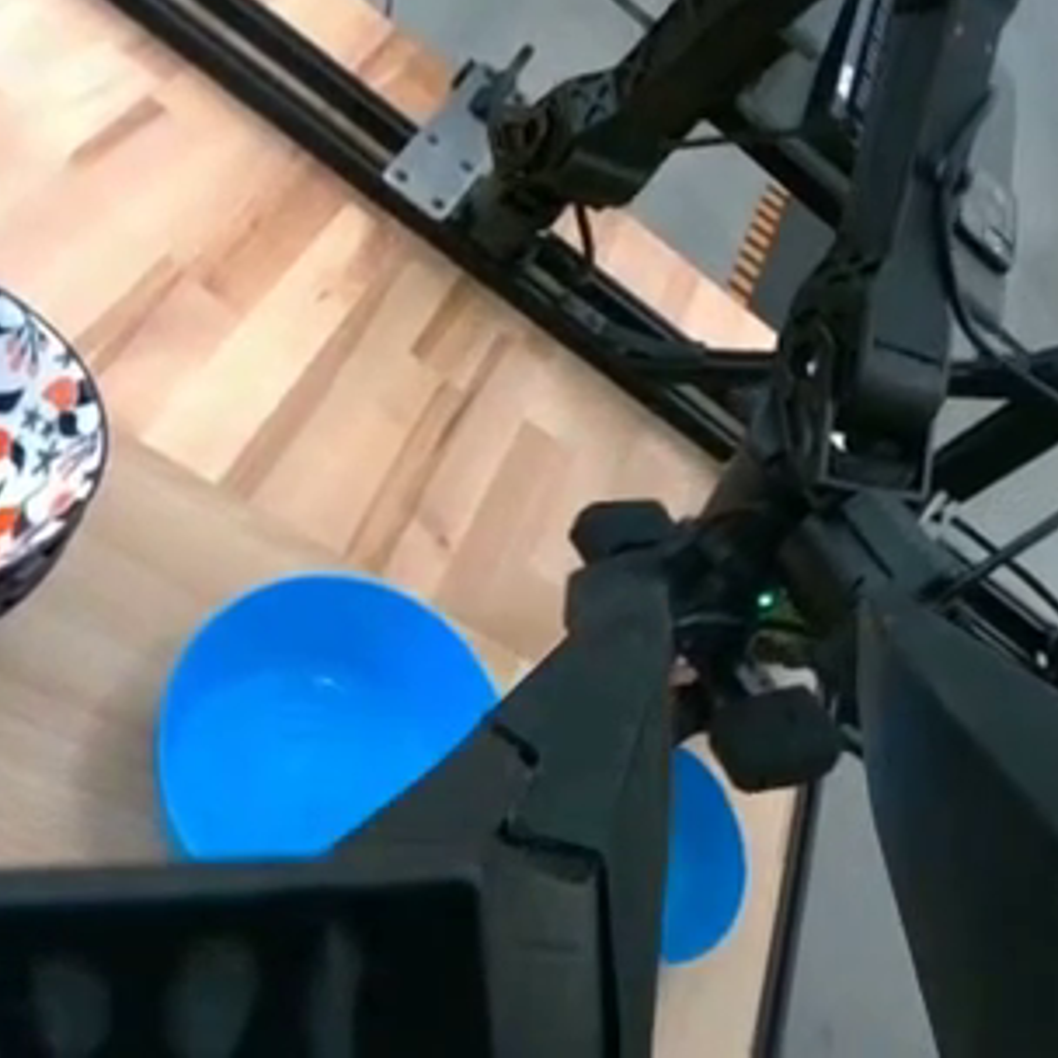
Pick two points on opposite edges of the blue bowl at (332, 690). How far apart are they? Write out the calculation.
Real size ≈ 11.1 cm
Edge pixels: (165, 817), (426, 609)
Size in the image = √((426 − 165)² + (817 − 609)²) = 334 px
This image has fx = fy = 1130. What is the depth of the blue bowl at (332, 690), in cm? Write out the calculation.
Distance from the camera = focal length × real size / size in the image = 1130 × 11.1 / 334 = 37.6 cm
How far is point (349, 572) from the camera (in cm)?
44.9
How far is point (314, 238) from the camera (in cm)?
73.0
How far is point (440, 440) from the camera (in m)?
0.708
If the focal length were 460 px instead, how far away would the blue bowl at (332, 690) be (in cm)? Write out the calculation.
Distance from the camera = focal length × real size / size in the image = 460 × 11.1 / 334 = 15.3 cm
